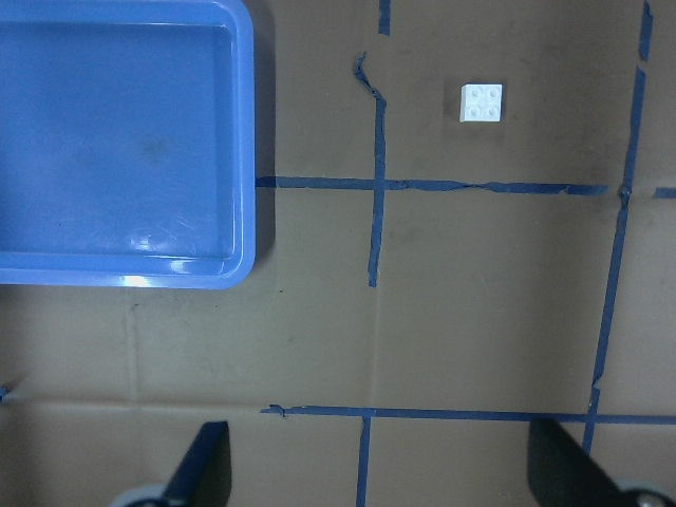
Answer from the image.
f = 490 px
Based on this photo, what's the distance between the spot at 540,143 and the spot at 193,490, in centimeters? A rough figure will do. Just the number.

45

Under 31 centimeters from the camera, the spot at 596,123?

No

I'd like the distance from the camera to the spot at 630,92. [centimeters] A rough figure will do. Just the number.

46

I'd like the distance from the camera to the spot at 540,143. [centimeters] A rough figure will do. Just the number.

47

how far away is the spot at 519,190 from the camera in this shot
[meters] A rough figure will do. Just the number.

0.47

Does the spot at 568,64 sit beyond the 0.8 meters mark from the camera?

No

